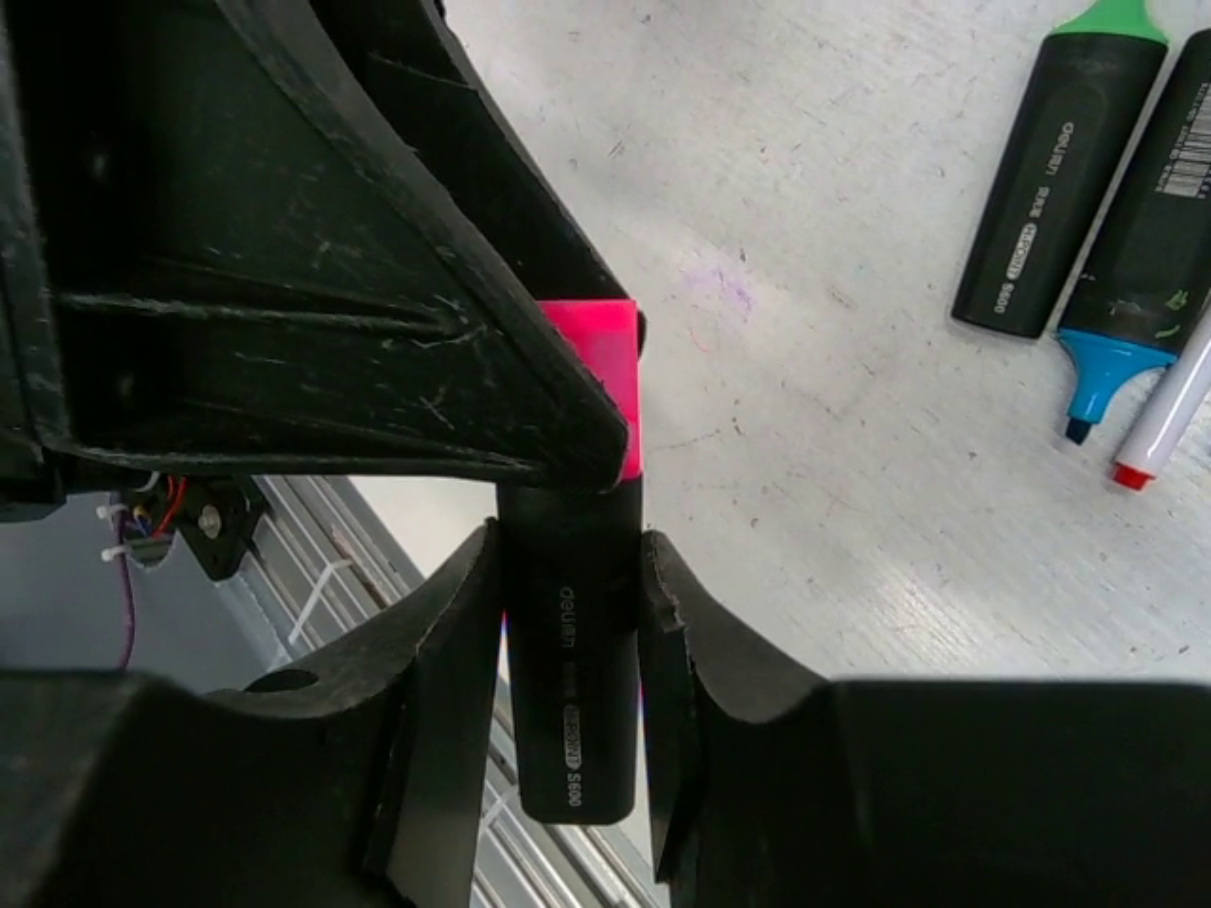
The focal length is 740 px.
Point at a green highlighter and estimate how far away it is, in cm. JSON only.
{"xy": [1100, 61], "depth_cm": 17.8}
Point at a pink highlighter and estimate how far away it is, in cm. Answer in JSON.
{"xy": [570, 587], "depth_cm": 13.5}
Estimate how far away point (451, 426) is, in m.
0.11
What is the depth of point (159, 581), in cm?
48.9
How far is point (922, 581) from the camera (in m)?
0.23
